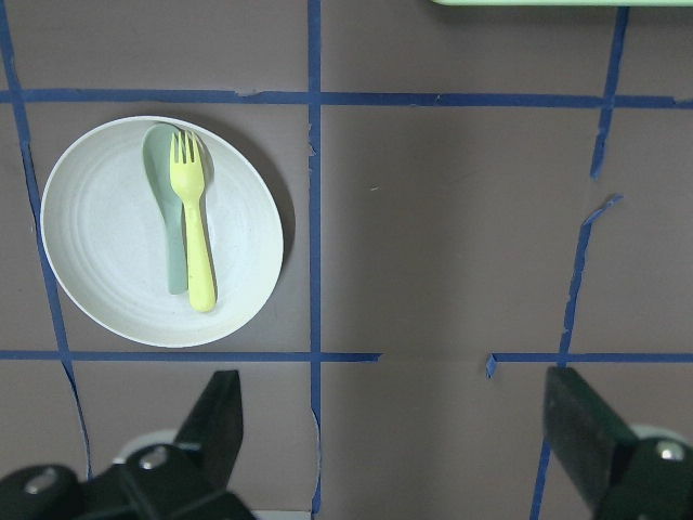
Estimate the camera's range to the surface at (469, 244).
17.8 inches
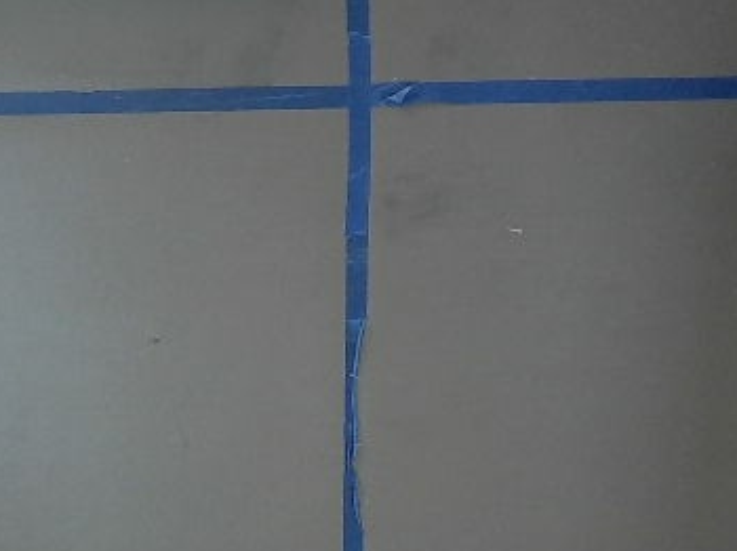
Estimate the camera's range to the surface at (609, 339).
18.7 inches
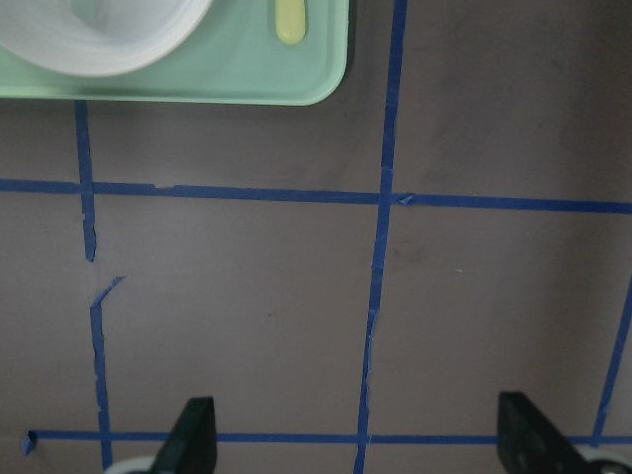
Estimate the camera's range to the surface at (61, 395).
16.8 inches
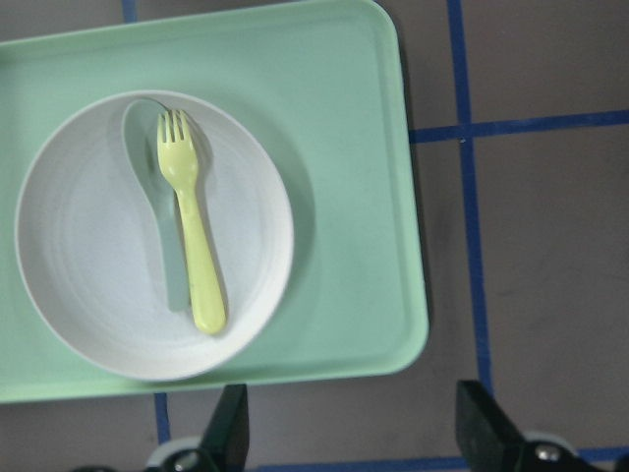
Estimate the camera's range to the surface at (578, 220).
12.8 inches
